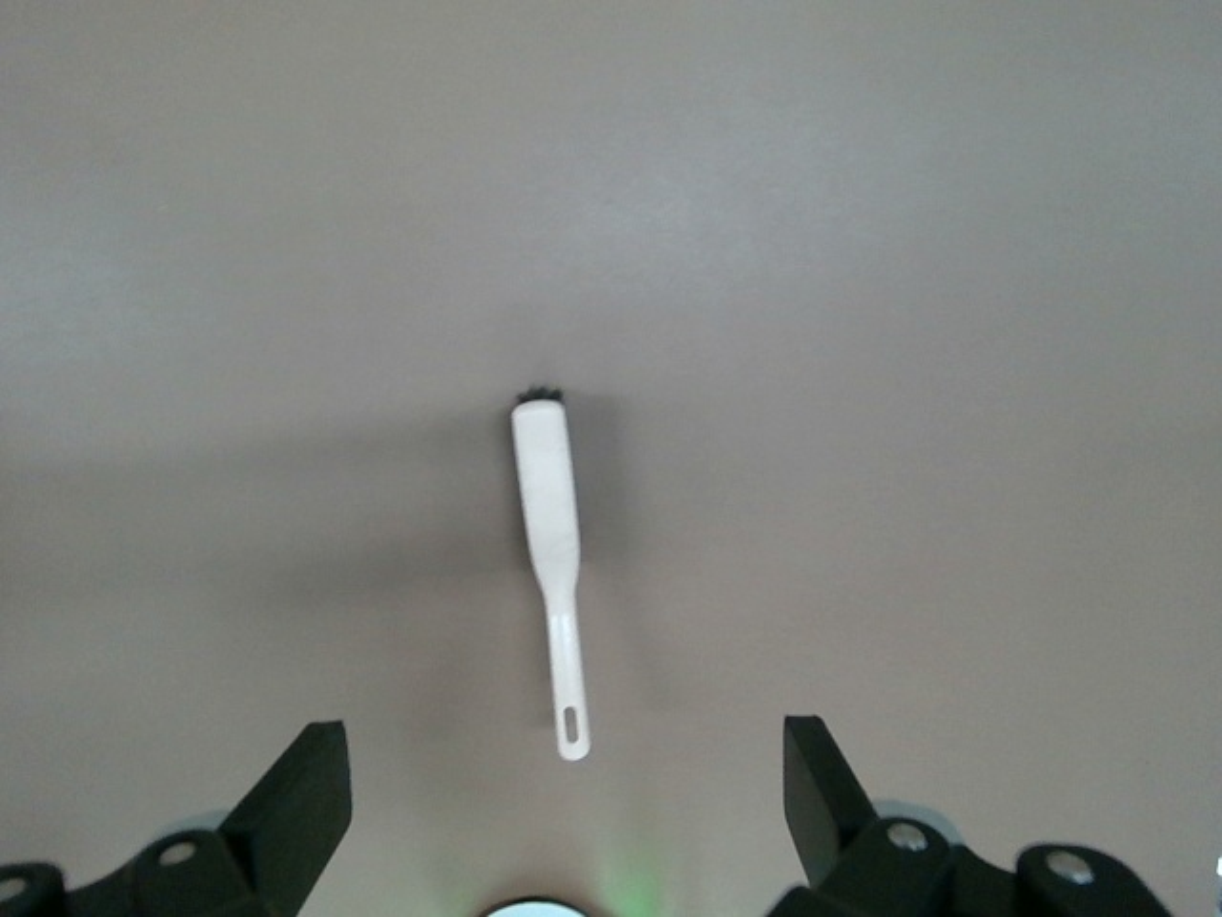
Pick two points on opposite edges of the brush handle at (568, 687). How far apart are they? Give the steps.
True size ≈ 12.4 cm
Edges: (560, 599), (575, 759)
Size in the image = √((575 - 560)² + (759 - 599)²) = 161 px
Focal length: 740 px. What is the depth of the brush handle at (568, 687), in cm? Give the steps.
Depth = focal length × true size / size in the image = 740 × 12.4 / 161 = 57.0 cm
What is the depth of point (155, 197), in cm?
54.5
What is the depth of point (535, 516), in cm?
56.0
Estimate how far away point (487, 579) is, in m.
0.622
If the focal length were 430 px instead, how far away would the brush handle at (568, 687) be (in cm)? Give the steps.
Depth = focal length × true size / size in the image = 430 × 12.4 / 161 = 33.1 cm
